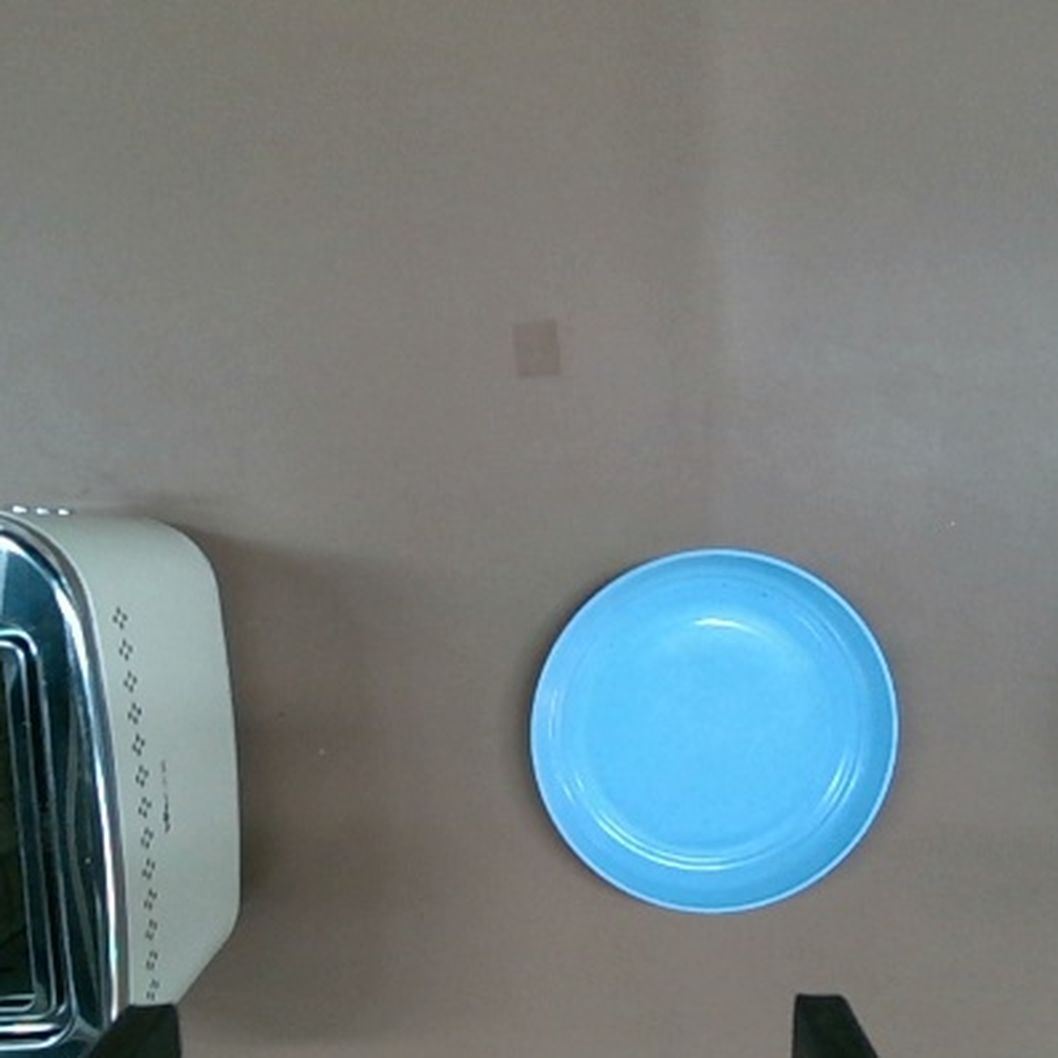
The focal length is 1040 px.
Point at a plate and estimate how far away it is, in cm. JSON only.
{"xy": [715, 699], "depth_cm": 57.0}
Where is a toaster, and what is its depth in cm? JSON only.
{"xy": [33, 648], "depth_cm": 38.7}
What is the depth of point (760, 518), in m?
0.57
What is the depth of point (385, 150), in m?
0.55
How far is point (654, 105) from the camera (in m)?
0.55
